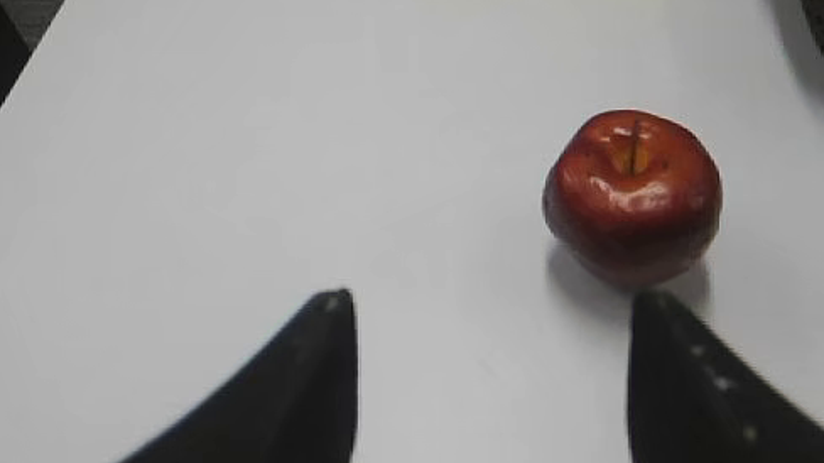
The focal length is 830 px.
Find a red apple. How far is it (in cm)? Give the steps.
Position in the image: (632, 195)
Opposite edges: (574, 135), (698, 259)
Size in the image = sqrt((698 - 574)^2 + (259 - 135)^2) = 175 px
Real size: about 7.2 cm
Distance from the camera = focal length * real size / size in the image = 830 * 7.2 / 175 = 34.1 cm
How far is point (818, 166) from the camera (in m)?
0.422
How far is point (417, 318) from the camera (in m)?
0.371
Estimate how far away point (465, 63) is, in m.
0.474
